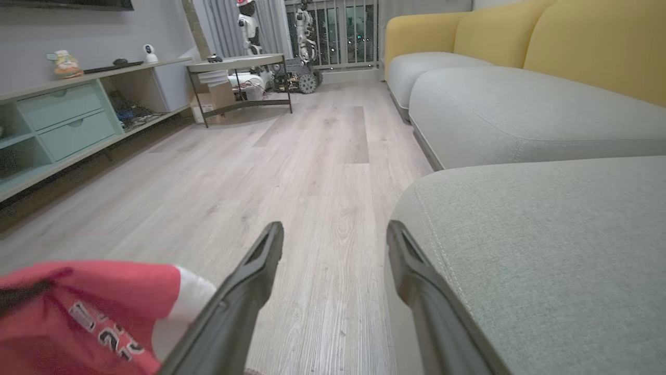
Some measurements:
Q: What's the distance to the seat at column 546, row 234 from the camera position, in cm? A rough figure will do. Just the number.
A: 29
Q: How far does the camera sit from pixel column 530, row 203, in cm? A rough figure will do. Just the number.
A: 34
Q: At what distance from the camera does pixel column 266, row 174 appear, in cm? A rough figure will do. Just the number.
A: 131
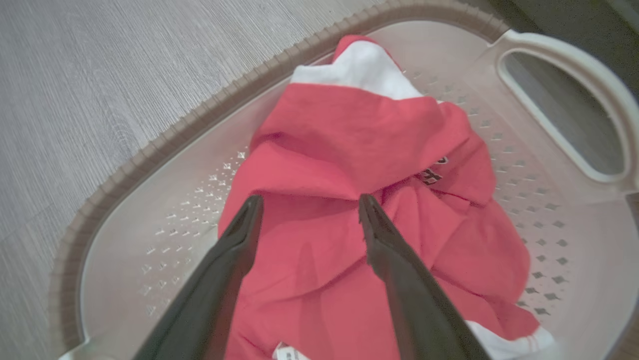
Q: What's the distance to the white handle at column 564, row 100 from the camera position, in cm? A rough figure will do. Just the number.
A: 13
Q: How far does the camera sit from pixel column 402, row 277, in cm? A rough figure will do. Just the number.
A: 7
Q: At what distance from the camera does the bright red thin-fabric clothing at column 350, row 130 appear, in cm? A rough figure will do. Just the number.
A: 12
